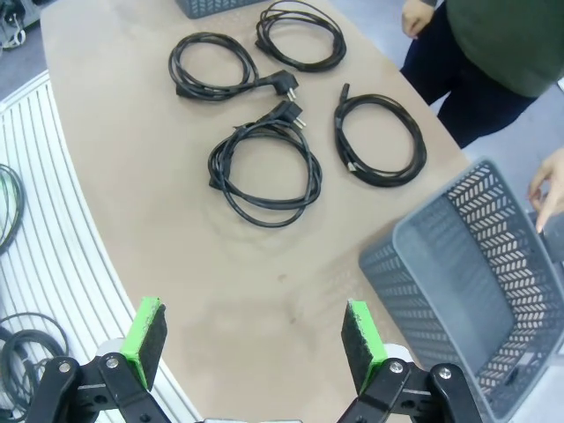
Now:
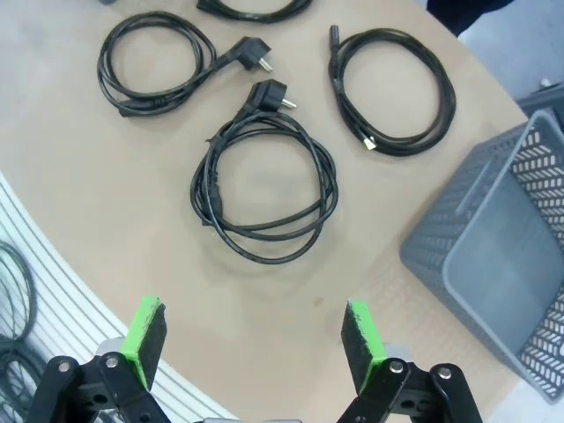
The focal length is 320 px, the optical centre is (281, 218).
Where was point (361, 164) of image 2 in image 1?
[342, 182]
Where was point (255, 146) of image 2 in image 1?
[266, 145]
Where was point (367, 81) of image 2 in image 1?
[361, 128]
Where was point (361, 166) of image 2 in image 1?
[341, 183]
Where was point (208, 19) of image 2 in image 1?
[259, 55]
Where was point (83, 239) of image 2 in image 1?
[103, 169]
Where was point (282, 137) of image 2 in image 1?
[288, 144]
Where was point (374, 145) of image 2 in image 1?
[355, 169]
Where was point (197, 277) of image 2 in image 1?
[187, 226]
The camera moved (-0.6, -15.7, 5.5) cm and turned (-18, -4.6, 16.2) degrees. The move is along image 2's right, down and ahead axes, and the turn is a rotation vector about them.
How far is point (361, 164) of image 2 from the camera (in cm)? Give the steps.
Same point in image 1: (342, 182)
Lens distortion: small
With the camera's turn undone = (342, 182) rotated by (18, 4.6, -16.2) degrees = (347, 50)
Disparity in y = 50 − 164 = -114 px
Pixels from centre = 50 − 218 = -168 px
Depth = (focal length × move down − pixels from centre × move ahead) / disparity = (320 × (-15.7) − (-168) × 5.5) / (-114) = (-5024 − (-924)) / (-114) = -4100 / (-114) = 36.0 cm
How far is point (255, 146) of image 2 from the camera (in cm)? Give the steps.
Same point in image 1: (266, 145)
Lens distortion: small
With the camera's turn undone = (266, 145) rotated by (18, 4.6, -16.2) degrees = (254, 33)
Disparity in y = 33 − 146 = -113 px
Pixels from centre = 33 − 218 = -185 px
Depth = (focal length × move down − pixels from centre × move ahead) / disparity = (320 × (-15.7) − (-185) × 5.5) / (-113) = (-5024 − (-1017.5)) / (-113) = -4006.5 / (-113) = 35.5 cm
